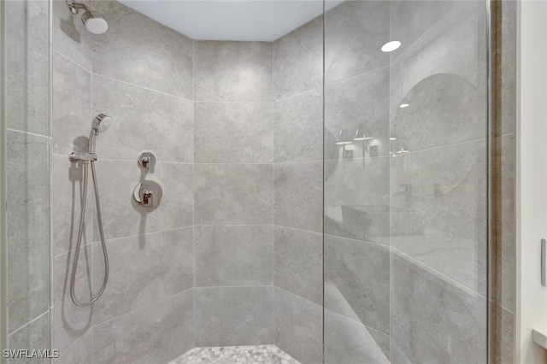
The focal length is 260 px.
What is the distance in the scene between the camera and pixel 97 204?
1.32 m

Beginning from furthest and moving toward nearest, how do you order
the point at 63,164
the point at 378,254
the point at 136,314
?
the point at 136,314 > the point at 63,164 > the point at 378,254

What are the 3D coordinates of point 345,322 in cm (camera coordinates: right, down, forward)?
(26, 51, 94)

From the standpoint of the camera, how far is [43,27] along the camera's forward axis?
1.83ft

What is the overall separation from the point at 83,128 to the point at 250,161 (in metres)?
0.95

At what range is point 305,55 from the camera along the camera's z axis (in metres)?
1.64

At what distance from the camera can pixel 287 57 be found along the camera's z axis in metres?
1.74

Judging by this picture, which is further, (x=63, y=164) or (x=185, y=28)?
(x=185, y=28)

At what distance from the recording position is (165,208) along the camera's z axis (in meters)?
1.65

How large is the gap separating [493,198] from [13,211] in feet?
3.51

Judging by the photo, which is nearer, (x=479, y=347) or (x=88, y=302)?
(x=479, y=347)

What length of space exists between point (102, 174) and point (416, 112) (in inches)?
58.7

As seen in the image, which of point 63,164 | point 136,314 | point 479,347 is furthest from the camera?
point 136,314

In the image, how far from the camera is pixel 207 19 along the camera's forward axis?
1559mm

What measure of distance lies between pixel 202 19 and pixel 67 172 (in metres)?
1.13

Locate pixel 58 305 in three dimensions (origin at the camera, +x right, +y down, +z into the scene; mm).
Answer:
(-975, 560, 1172)

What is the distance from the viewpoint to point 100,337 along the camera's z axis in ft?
4.53

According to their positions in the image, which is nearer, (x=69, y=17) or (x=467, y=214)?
(x=467, y=214)

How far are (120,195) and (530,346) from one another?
1716 millimetres

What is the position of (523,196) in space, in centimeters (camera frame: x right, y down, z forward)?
(57, 3, 59)

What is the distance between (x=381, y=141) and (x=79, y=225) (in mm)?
1412

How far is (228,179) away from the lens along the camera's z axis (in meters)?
1.79

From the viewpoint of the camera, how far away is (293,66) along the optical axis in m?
1.71
